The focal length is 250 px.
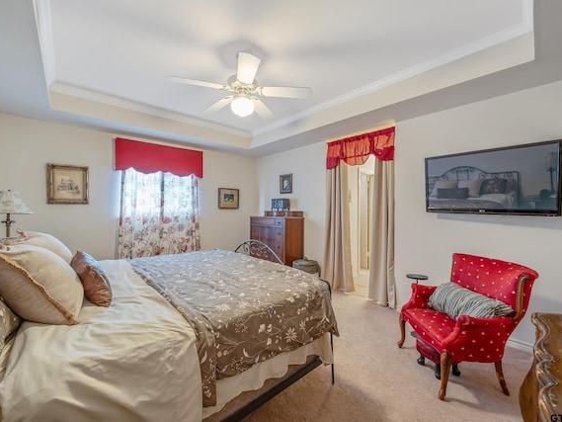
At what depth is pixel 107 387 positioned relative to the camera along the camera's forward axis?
924 mm

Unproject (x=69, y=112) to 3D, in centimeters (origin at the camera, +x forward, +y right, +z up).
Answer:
(292, -254, 119)

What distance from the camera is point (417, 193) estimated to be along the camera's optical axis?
10.3 ft

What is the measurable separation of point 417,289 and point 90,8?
3501 mm

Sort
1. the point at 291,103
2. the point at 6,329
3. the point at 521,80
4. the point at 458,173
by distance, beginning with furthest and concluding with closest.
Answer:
the point at 291,103 > the point at 458,173 > the point at 521,80 > the point at 6,329

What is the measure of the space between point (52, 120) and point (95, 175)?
2.76ft

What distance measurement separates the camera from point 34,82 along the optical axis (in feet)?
7.45

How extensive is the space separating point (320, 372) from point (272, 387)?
695 mm

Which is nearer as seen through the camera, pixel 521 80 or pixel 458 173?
pixel 521 80

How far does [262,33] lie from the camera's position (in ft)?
6.61

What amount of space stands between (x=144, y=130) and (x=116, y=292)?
9.18 feet

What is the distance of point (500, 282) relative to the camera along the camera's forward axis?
2.05 metres

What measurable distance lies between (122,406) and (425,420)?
1.77 m

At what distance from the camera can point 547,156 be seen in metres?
2.20

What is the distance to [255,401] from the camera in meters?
1.43

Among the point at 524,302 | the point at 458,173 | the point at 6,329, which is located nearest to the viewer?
the point at 6,329

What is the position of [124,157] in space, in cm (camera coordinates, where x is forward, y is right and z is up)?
(384, -245, 84)

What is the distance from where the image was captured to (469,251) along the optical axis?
2782 millimetres

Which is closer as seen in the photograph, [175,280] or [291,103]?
[175,280]

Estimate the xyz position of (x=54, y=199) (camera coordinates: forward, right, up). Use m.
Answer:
(3.35, -3.12, 0.16)

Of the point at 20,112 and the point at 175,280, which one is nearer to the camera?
the point at 175,280

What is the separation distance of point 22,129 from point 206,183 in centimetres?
261

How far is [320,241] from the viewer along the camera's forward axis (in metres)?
4.37
